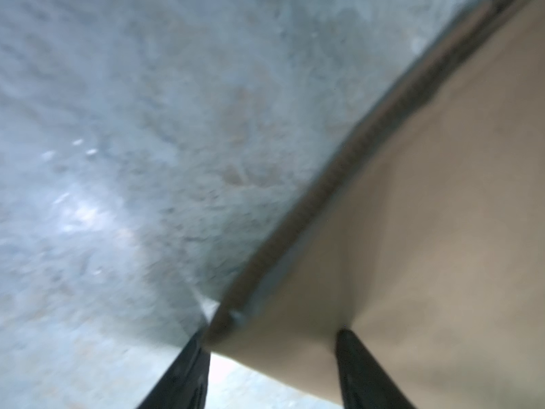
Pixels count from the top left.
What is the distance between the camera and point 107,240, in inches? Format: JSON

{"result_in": 2.9}

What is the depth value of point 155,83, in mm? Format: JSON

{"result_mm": 62}

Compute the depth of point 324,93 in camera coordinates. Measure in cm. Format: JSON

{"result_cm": 7.3}

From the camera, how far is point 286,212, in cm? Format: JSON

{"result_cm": 8.3}

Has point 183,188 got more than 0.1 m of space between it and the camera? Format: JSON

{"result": false}

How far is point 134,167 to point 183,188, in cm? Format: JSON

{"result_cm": 1.5}

